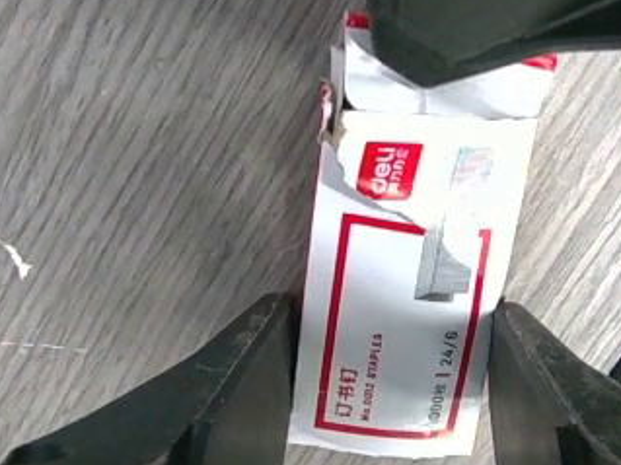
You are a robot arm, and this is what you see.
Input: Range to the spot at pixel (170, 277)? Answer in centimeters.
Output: Approximately 15.1 centimeters.
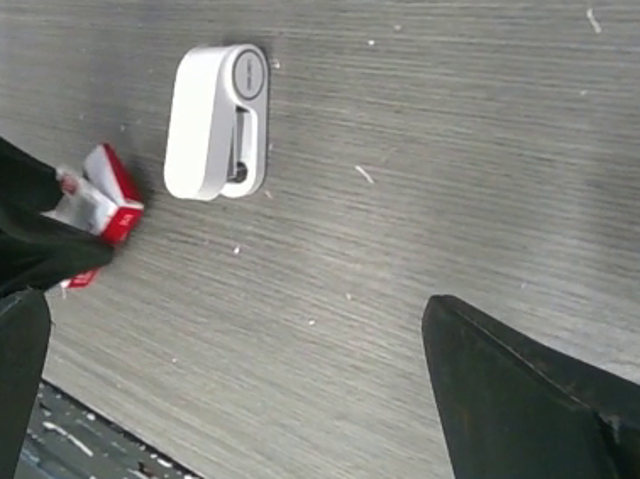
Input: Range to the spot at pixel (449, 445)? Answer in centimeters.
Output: Approximately 13.5 centimeters.
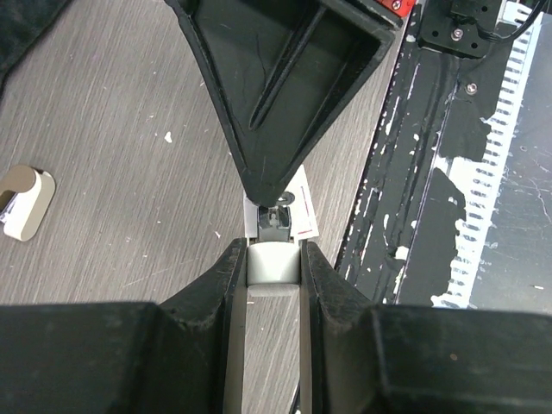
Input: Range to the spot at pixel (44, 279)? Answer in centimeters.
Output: Approximately 31.8 centimeters.
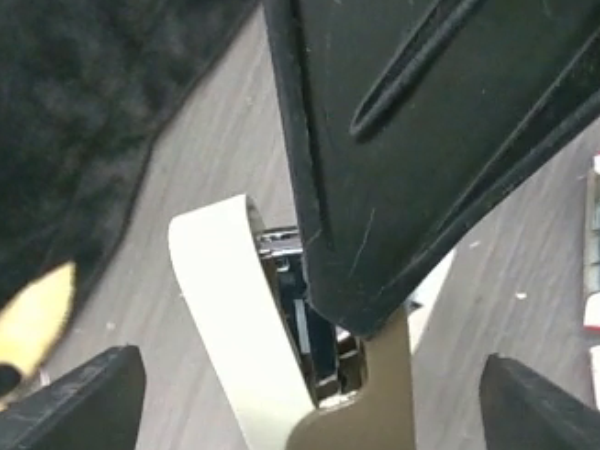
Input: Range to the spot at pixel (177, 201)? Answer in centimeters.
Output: Approximately 42.8 centimeters.
